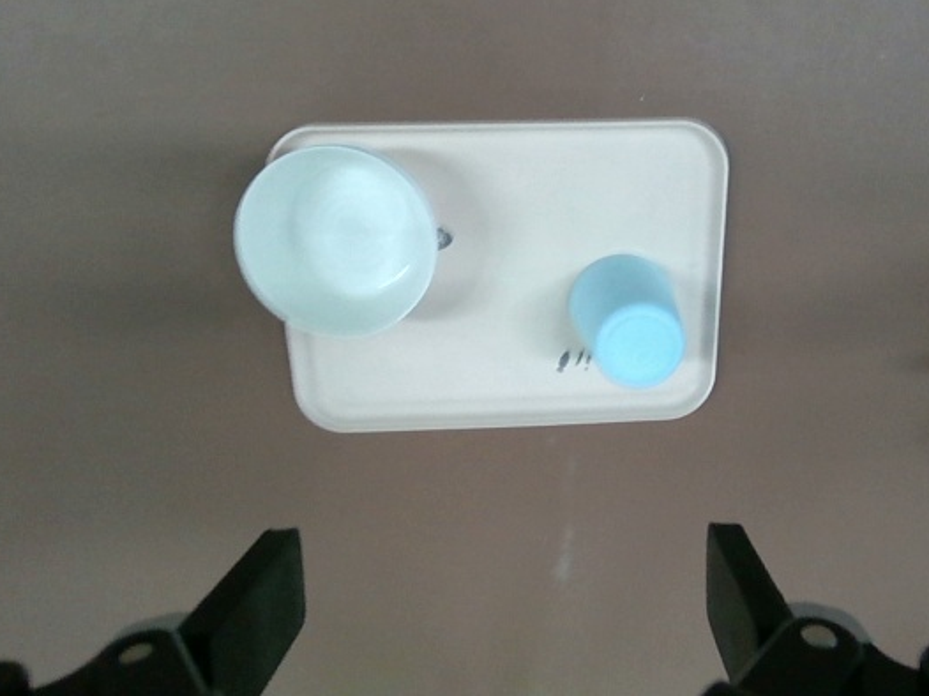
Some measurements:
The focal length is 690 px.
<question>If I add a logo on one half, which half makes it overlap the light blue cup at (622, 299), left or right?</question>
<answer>Right.</answer>
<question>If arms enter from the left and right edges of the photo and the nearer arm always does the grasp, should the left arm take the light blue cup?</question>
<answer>No.</answer>
